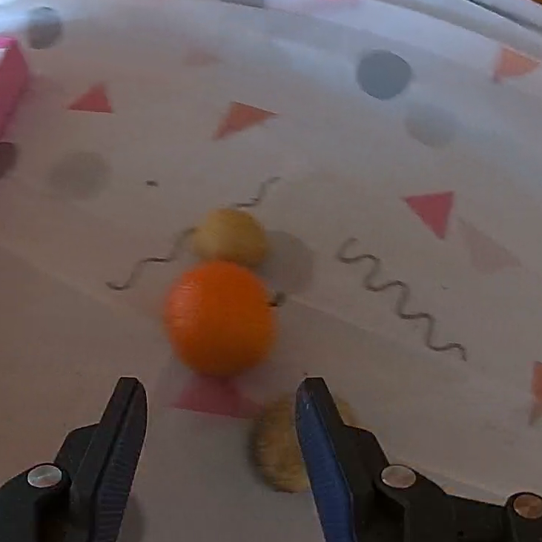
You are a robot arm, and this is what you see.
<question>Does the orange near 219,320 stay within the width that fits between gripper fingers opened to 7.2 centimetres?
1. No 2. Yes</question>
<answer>2</answer>
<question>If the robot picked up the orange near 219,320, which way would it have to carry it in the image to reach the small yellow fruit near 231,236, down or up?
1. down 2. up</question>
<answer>2</answer>
